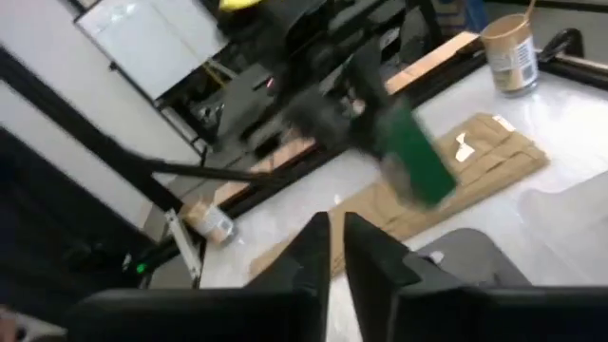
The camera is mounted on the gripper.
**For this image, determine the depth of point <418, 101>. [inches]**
24.6 inches.

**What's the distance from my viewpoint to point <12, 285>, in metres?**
0.635 metres.

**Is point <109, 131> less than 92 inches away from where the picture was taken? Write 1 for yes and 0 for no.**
0

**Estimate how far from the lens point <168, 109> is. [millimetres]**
3245 millimetres.

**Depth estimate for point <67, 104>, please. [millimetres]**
529 millimetres.

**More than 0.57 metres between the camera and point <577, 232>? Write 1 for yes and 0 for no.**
0

